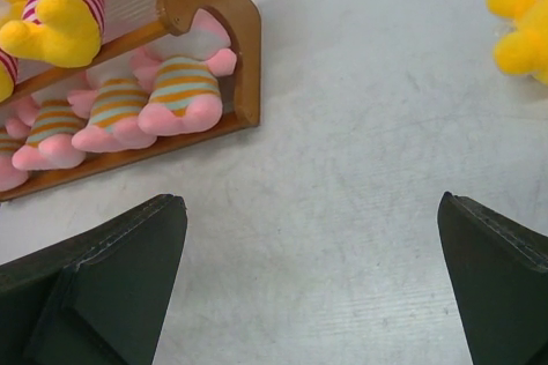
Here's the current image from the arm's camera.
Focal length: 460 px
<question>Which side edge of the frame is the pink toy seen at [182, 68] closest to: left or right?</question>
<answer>left</answer>
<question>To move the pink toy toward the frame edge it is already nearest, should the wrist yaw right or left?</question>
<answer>right</answer>
